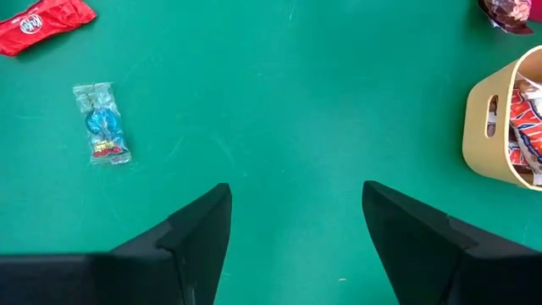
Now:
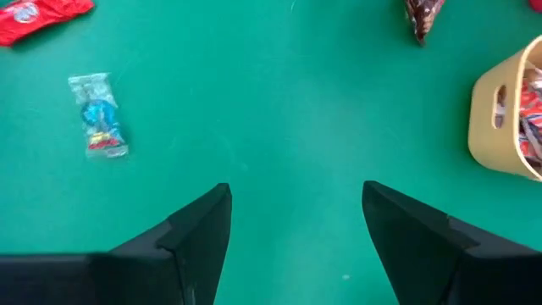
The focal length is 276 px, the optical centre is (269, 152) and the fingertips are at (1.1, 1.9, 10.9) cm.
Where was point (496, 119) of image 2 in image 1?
[489, 127]
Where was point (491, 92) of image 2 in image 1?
[485, 101]
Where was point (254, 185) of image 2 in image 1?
[253, 188]
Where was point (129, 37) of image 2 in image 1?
[131, 46]
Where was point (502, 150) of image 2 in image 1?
[494, 158]
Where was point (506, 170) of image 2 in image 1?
[498, 177]
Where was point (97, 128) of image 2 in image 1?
[101, 136]
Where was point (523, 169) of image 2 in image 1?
[512, 176]
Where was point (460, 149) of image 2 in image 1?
[454, 156]
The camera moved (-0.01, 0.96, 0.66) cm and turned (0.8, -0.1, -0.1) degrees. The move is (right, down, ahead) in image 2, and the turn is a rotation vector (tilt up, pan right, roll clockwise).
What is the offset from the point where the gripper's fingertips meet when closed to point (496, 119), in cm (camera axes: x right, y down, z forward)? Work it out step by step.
Match in image 1: (489, 127)
Lens distortion: small, but there's too little parallax to triangulate reliably
Depth by eye ≈ 20.5 cm
Right of the camera ≈ 17.1 cm
Down from the camera ≈ -2.5 cm
Offset = (right, down, depth) − fingertips = (17.1, -2.5, 20.5) − (1.1, 1.9, 10.9) = (16.0, -4.4, 9.6) cm
Is that point where the fingertips would close? no
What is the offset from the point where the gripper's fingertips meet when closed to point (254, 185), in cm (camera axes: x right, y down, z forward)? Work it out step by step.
Match in image 1: (253, 188)
Lens distortion: small
Corrected for the turn = (253, 188) rotated by (-0.8, 0.1, 0.1) degrees = (253, 192)
Parallax in y = 192 − 185 = 7 px, too small to triangulate
Depth by eye ≈ 24.0 cm
Right of the camera = (x − centre x) × depth / focal length = (254 − 269) × 24.0 / 276 = -1.3 cm
Down from the camera = (y − centre y) × depth / focal length = (185 − 152) × 24.0 / 276 = 2.9 cm
Offset = (right, down, depth) − fingertips = (-1.3, 2.9, 24.0) − (1.1, 1.9, 10.9) = (-2.4, 1.0, 13.1) cm
Is that point where the fingertips would close? no
